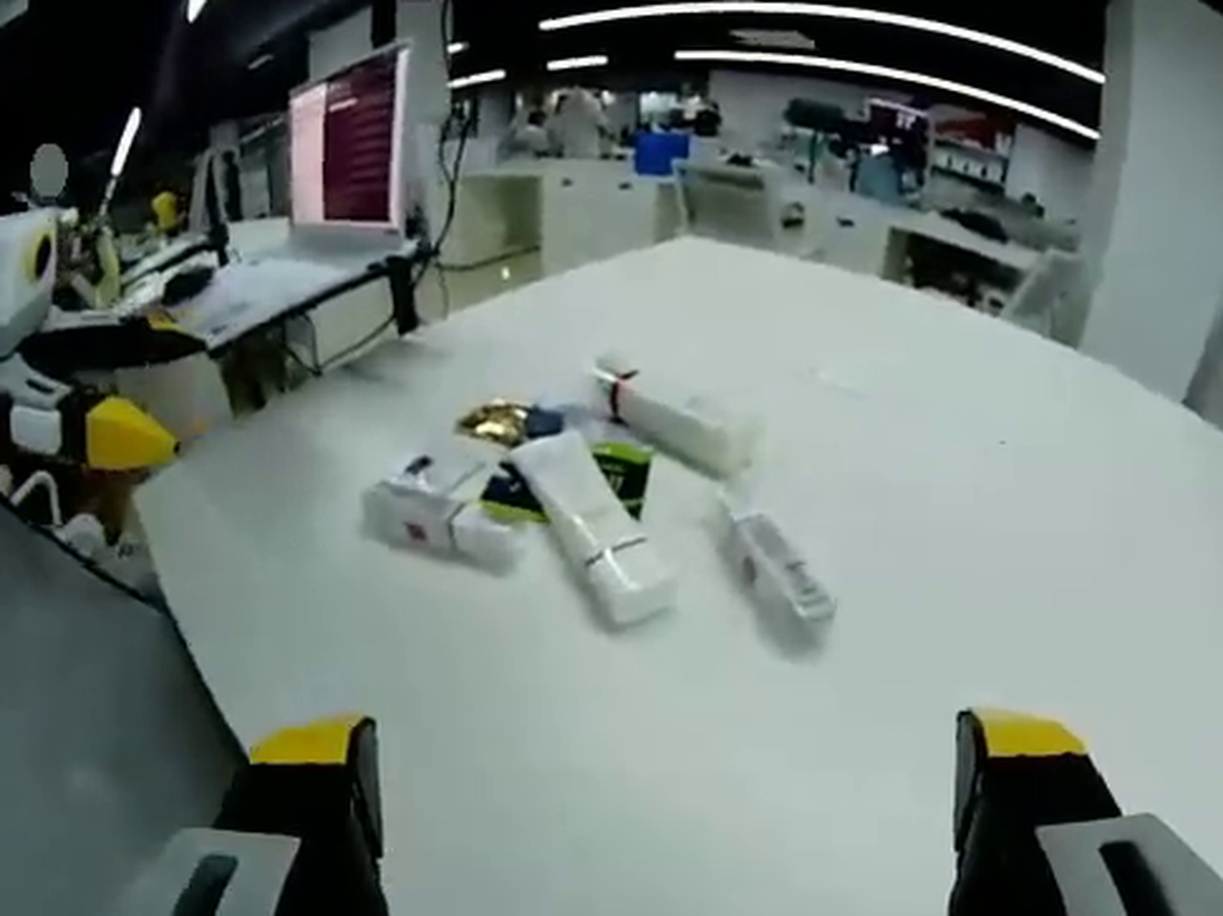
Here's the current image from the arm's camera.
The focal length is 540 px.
### Which way should I push the monitor at x=346, y=119 to get it closer to the white tube at x=603, y=541: left or right, from the camera's view?
Right.

### Moving your eyes upward from the bottom of the picture, which do you hit first: the white tube at x=603, y=541 or the monitor at x=346, y=119?
The white tube.

### For which would a laser rangefinder at the camera measure a longer light flight time: the monitor at x=346, y=119 or the white tube at x=603, y=541?
The monitor.

### Suppose the white tube at x=603, y=541 stays put and the monitor at x=346, y=119 is blown away from it. Would the monitor at x=346, y=119 drift to the right in the photo?
No.

